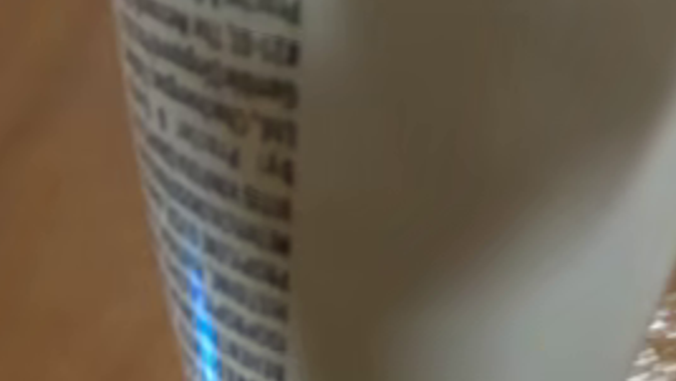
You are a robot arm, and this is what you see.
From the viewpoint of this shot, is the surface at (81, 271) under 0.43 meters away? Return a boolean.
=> True
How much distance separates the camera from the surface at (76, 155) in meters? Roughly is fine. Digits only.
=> 0.26
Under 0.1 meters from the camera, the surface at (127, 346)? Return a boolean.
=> False
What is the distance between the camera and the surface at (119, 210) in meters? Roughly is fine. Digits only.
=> 0.26
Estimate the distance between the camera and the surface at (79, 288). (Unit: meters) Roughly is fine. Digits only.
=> 0.26
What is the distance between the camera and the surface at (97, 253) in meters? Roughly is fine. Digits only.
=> 0.26
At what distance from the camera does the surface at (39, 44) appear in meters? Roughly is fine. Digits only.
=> 0.26
